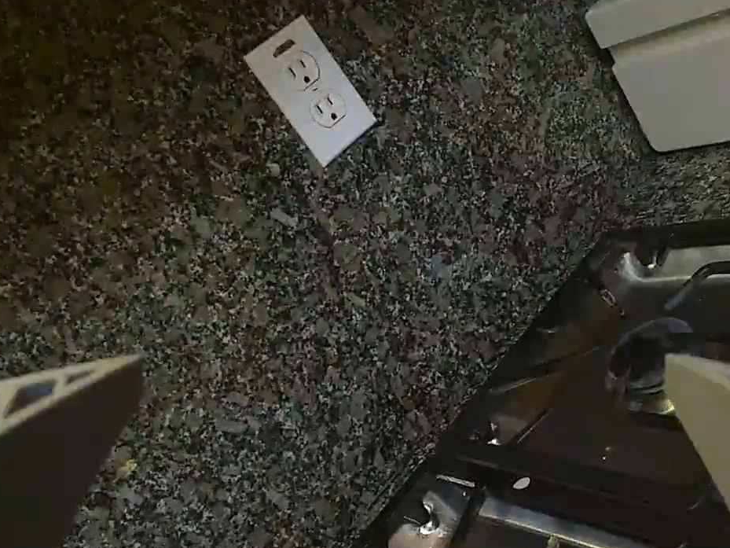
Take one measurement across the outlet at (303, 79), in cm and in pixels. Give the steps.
Actual size ≈ 11.1 cm
Opposite edges: (272, 36), (349, 143)
Size in pixels = √((349 − 272)² + (143 − 36)²) = 132 px
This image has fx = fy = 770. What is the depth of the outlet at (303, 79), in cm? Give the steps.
Depth = focal length × actual size ÷ size in pixels = 770 × 11.1 ÷ 132 = 64.8 cm
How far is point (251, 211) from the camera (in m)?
0.604
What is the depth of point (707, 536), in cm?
39.5
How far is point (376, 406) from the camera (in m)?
0.641
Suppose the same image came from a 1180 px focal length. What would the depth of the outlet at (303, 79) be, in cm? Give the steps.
Depth = focal length × actual size ÷ size in pixels = 1180 × 11.1 ÷ 132 = 99.2 cm
